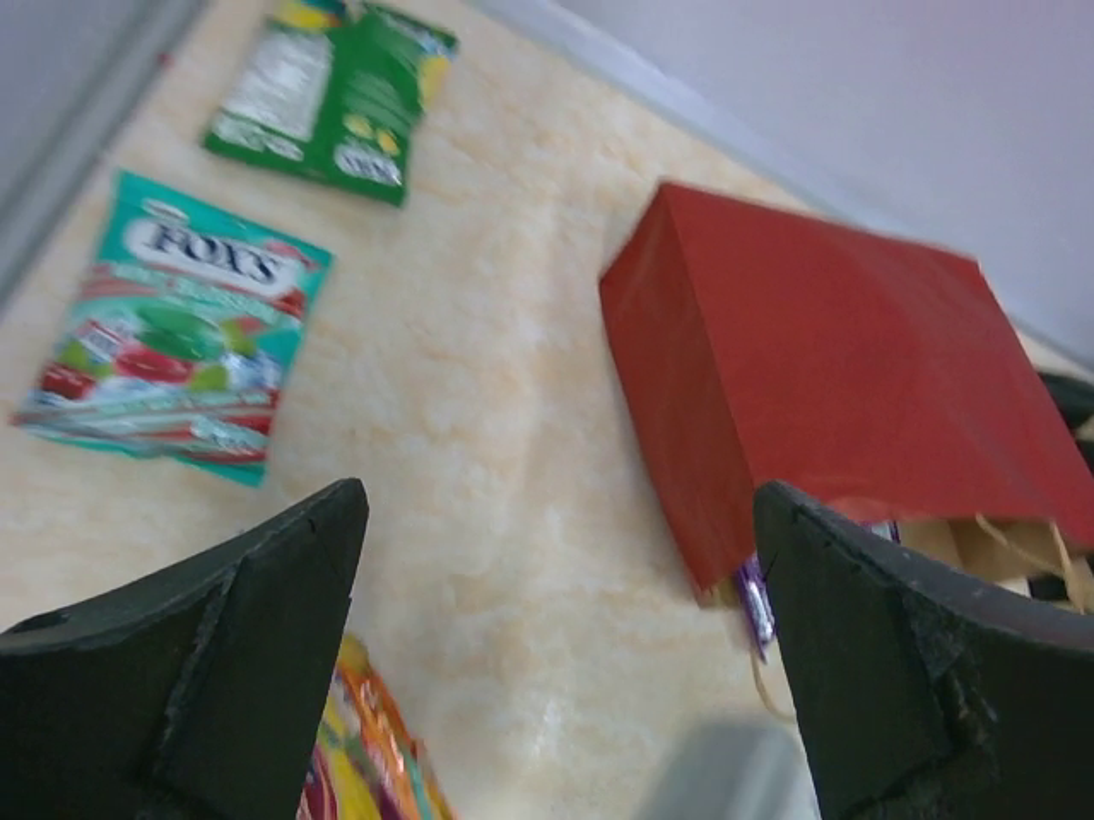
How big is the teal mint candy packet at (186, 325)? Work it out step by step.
True size ≈ 16.7 cm
Edge pixels: (135, 455), (232, 214)
Size in the image = √((232 − 135)² + (455 − 214)²) = 260 px
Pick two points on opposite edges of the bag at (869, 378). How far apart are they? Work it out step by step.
True size ≈ 31.9 cm
Edge pixels: (626, 395), (1032, 368)
Size in the image = √((1032 − 626)² + (395 − 368)²) = 407 px
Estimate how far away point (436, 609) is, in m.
0.442
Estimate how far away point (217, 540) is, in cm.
40.2
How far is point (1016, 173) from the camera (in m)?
0.616
